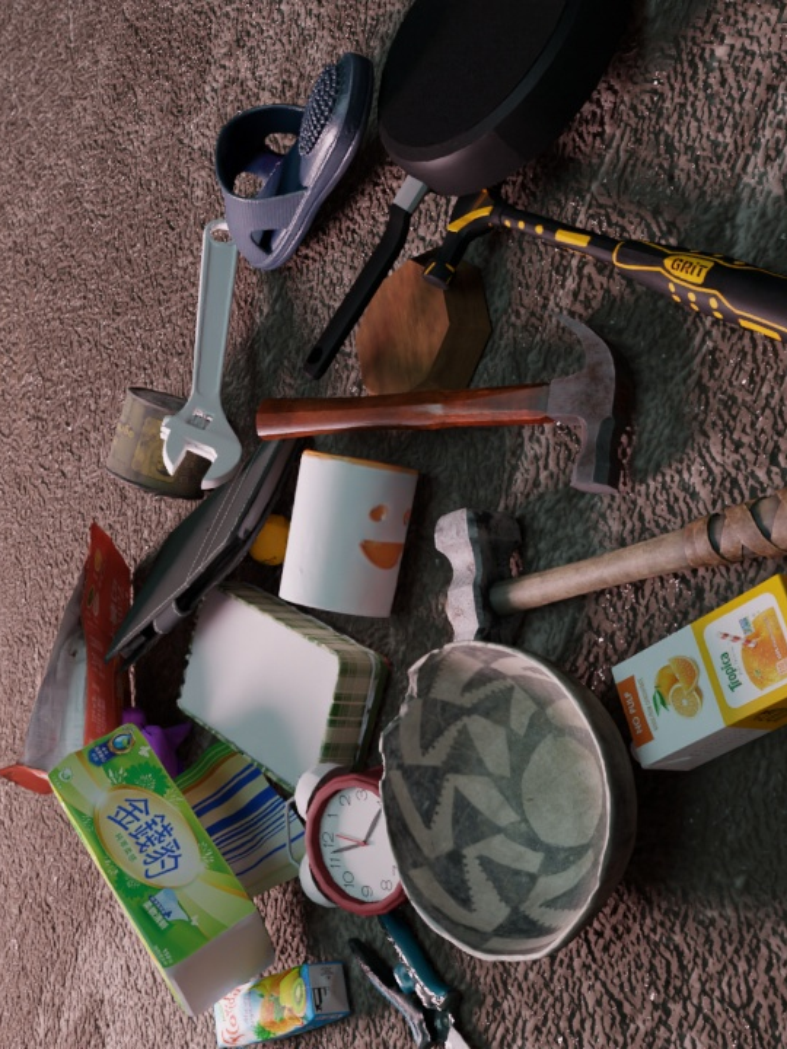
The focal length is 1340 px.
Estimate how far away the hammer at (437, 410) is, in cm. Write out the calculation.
Opposite edges: (259, 405), (617, 462)
Real span across the view ≈ 24.1 cm
Span in the image = √((617 - 259)² + (462 - 405)²) = 363 px
Depth = focal length × real span / span in the image = 1340 × 24.1 / 363 = 89.0 cm
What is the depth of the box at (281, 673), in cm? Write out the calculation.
Opposite edges: (190, 642), (372, 745)
Real span across the view ≈ 15.8 cm
Span in the image = √((372 - 190)² + (745 - 642)²) = 209 px
Depth = focal length × real span / span in the image = 1340 × 15.8 / 209 = 101.3 cm
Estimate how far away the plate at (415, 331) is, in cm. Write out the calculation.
Opposite edges: (425, 252), (425, 391)
Real span across the view ≈ 9.9 cm
Span in the image = 391 - 252 = 139 px
Depth = focal length × real span / span in the image = 1340 × 9.9 / 139 = 95.4 cm
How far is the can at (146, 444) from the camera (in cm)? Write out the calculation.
Opposite edges: (113, 435), (210, 463)
Real span across the view ≈ 8.7 cm
Span in the image = √((210 - 113)² + (463 - 435)²) = 101 px
Depth = focal length × real span / span in the image = 1340 × 8.7 / 101 = 115.4 cm
